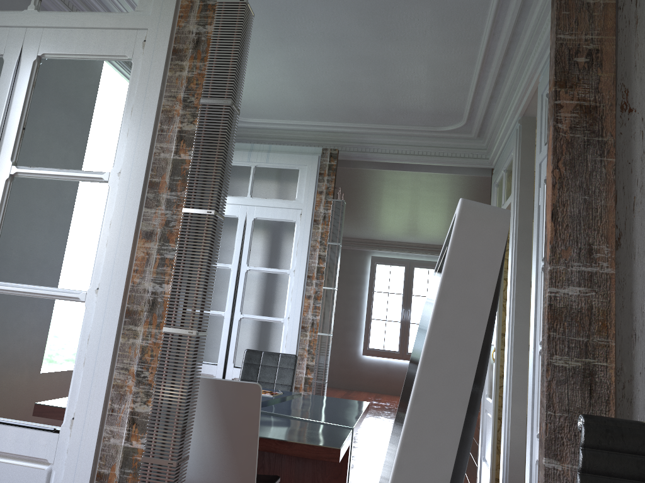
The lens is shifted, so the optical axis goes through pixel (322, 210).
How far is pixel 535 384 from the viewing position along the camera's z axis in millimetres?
2872

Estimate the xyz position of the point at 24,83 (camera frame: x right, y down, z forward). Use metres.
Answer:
(-1.15, -0.49, 2.15)

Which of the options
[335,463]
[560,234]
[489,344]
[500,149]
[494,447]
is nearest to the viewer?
[489,344]

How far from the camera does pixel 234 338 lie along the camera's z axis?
495cm

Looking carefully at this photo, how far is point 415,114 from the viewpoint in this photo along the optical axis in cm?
476

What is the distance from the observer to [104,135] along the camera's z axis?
6.78 feet

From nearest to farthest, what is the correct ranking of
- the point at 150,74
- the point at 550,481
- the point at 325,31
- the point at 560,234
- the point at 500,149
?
the point at 550,481
the point at 560,234
the point at 150,74
the point at 325,31
the point at 500,149

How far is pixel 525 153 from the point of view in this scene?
3.96m

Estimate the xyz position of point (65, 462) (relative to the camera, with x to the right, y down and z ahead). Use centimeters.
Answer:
(-83, 81, 180)

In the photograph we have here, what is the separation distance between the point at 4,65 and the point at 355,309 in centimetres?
970

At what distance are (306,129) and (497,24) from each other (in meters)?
2.40

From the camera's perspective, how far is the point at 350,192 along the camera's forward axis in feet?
25.3

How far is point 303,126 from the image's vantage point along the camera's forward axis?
5328 millimetres

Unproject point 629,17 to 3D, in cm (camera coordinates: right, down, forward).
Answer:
(97, -61, 177)

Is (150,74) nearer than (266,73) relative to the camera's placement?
Yes

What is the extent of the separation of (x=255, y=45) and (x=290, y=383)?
2484 millimetres

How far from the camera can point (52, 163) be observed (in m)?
2.07

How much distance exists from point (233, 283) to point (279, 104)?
1662 mm

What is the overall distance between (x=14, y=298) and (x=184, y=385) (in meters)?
0.73

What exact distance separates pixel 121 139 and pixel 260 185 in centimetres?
358

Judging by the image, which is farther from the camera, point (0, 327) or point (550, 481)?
point (0, 327)

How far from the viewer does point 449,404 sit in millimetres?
226

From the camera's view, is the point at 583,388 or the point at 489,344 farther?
the point at 583,388
